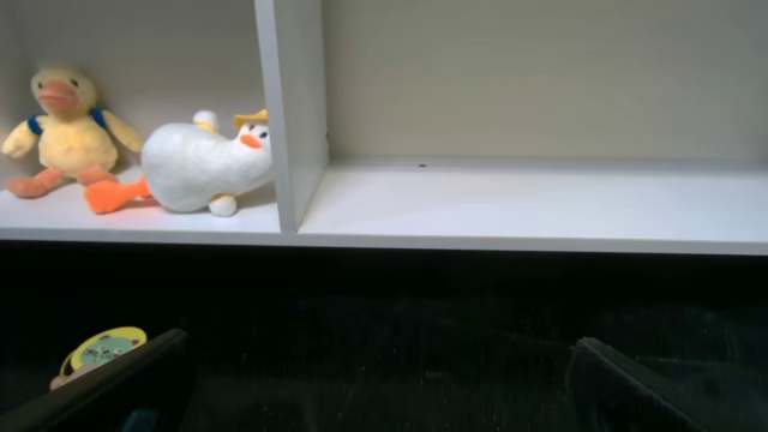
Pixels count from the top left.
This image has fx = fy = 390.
Moving a pointer rightward across the image, is the white plush duck at column 201, row 167 reached after the yellow plush duck at column 78, row 151? -> yes
For the shortest reach from an image edge to the yellow plush duck at column 78, row 151, should the arm enter from the left or right edge? -> left
If the white plush duck at column 201, row 167 were dragged vertically to the bottom of the photo, would the bottom-right quarter contain it? -> no
